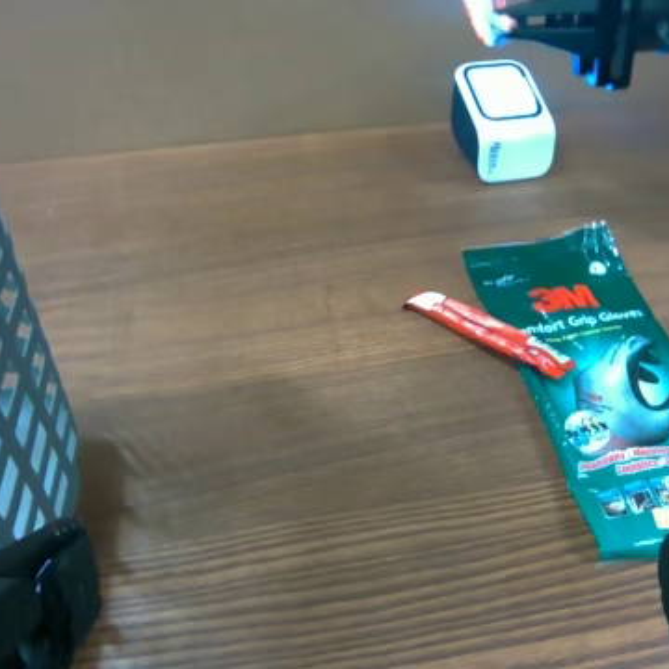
<question>Straight-line distance, gripper fingertips to the mint-green packet in cm? Leave out the unit.</question>
<answer>34.5</answer>
